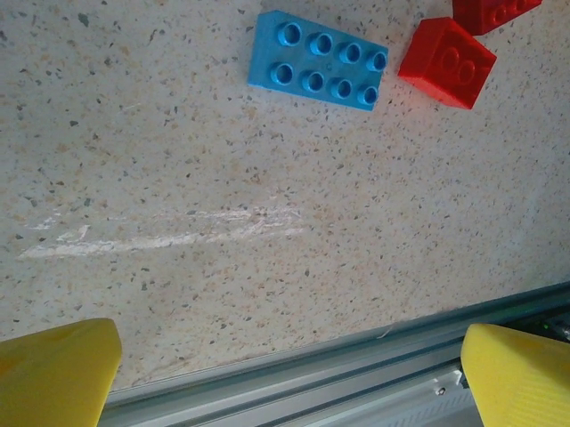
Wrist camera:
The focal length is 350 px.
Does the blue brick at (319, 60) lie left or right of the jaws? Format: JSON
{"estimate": "right"}
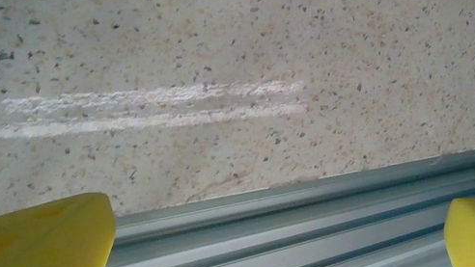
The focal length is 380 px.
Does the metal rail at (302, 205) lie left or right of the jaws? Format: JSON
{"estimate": "right"}
